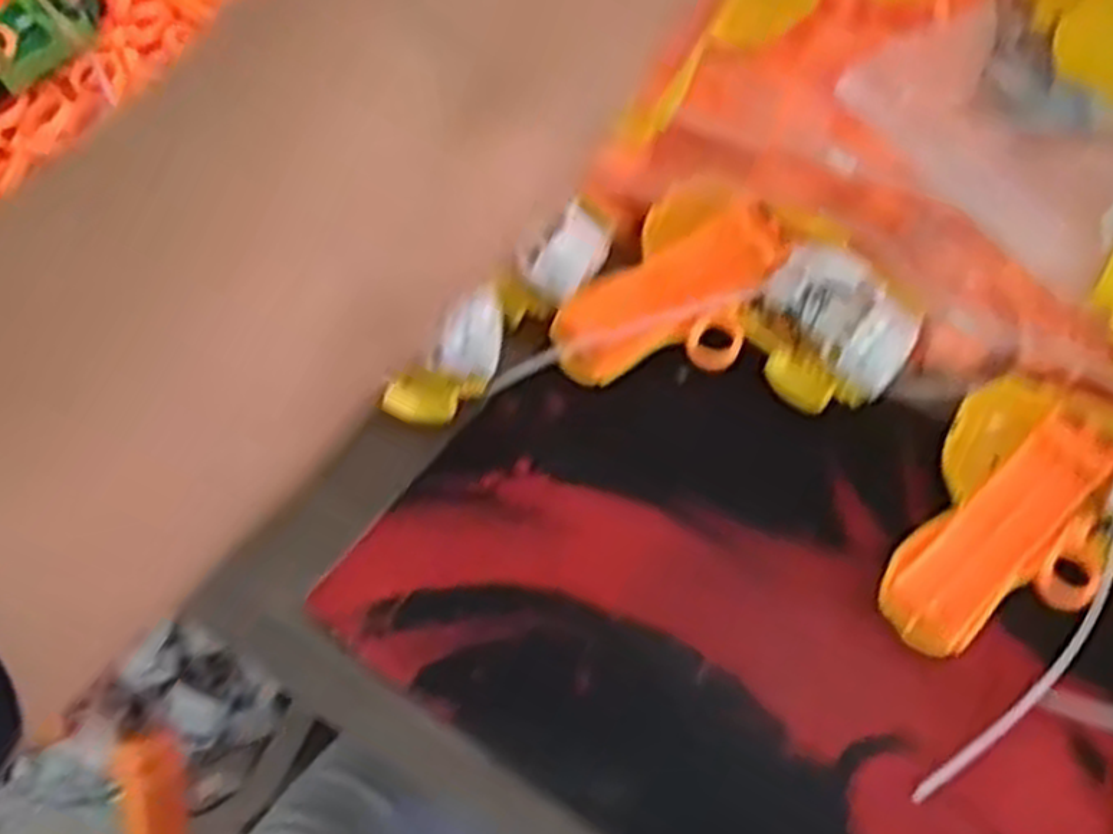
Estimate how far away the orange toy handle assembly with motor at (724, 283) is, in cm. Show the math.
Edge pixels: (565, 301), (917, 341)
Physical span ≈ 16.3 cm
Span in the image = √((917 − 565)² + (341 − 301)²) = 354 px
Focal length ≈ 1120 px
Distance from the camera = focal length × physical span / span in the image = 1120 × 16.3 / 354 = 51.6 cm
